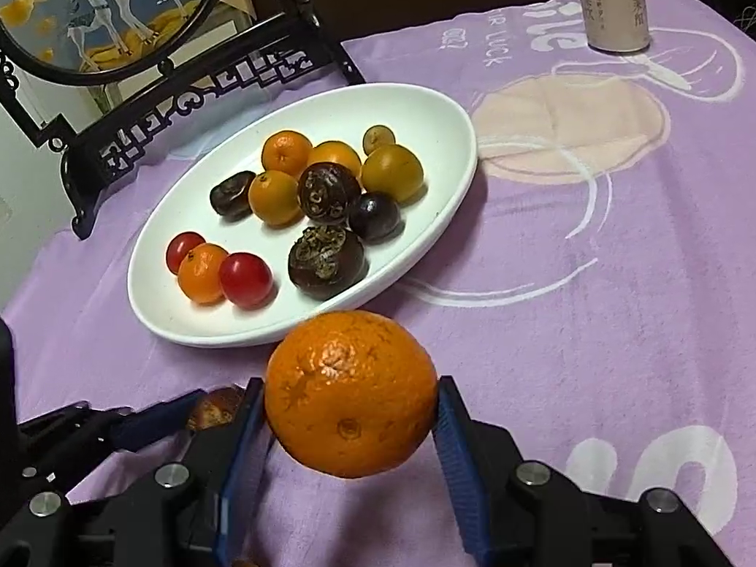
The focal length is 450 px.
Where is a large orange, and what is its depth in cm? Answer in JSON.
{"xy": [350, 386], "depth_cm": 10.1}
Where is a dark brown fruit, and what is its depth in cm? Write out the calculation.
Position in the image: (326, 192)
Opposite edges: (311, 219), (341, 165)
Size in pixels = √((341 - 311)² + (219 - 165)²) = 62 px
Actual size ≈ 3.8 cm
Depth = focal length × actual size / size in pixels = 450 × 3.8 / 62 = 27.6 cm
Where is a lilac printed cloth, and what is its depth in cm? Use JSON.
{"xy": [675, 281], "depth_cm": 17.3}
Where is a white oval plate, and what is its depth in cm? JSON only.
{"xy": [427, 123], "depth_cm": 30.6}
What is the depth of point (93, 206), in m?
0.516
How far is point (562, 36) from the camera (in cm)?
38.1
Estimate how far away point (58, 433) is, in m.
0.168
